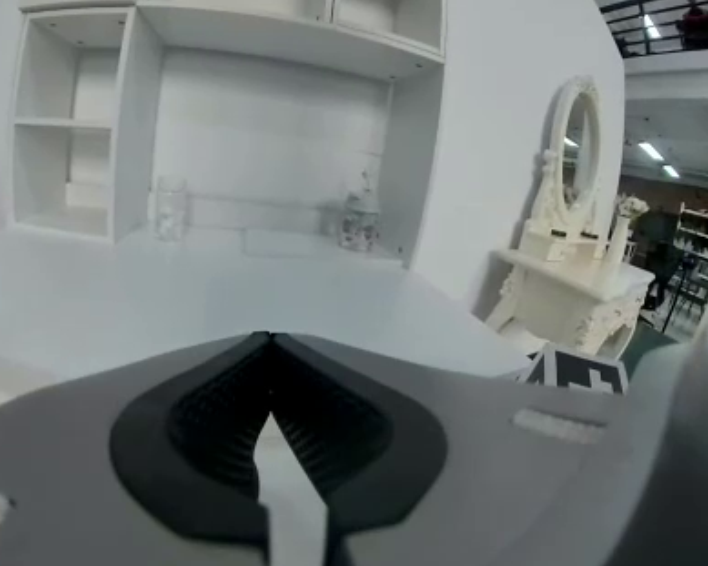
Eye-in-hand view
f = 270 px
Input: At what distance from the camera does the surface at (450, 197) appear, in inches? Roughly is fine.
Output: Looks like 38 in.
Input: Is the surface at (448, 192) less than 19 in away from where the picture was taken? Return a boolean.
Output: False
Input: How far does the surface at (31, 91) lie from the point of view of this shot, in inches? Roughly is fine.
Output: Depth: 9 in.
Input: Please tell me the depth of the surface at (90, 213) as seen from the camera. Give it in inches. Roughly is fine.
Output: Roughly 19 in from the viewpoint.
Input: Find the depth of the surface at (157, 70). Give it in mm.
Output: Close to 416 mm.
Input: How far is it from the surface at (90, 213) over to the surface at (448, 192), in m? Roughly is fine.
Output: Looks like 1.13 m.
